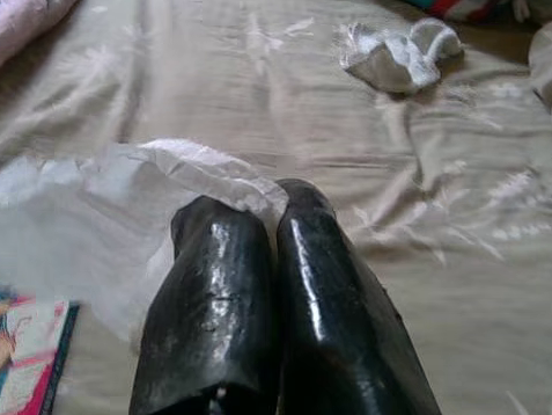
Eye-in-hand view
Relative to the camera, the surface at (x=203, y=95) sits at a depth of 55.9 centimeters.
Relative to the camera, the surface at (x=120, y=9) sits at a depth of 67.4 centimeters.
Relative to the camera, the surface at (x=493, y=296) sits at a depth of 41.7 centimeters.
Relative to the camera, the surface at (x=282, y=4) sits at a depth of 77.4 centimeters.
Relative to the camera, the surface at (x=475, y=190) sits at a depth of 52.1 centimeters.
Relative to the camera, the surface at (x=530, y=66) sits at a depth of 73.1 centimeters.
